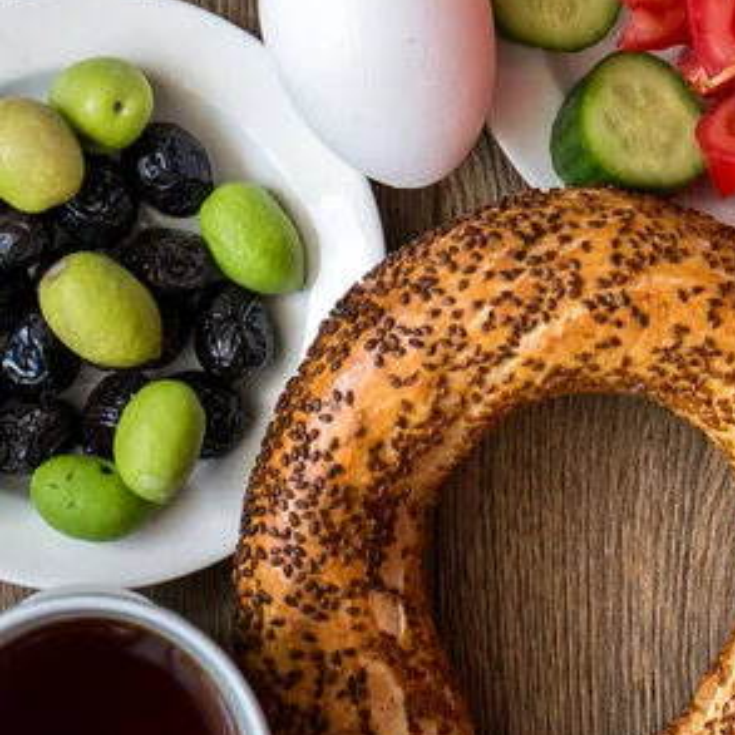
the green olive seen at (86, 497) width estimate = 16 millimetres
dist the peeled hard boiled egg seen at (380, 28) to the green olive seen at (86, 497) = 105 millimetres
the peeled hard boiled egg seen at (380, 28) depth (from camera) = 472 millimetres
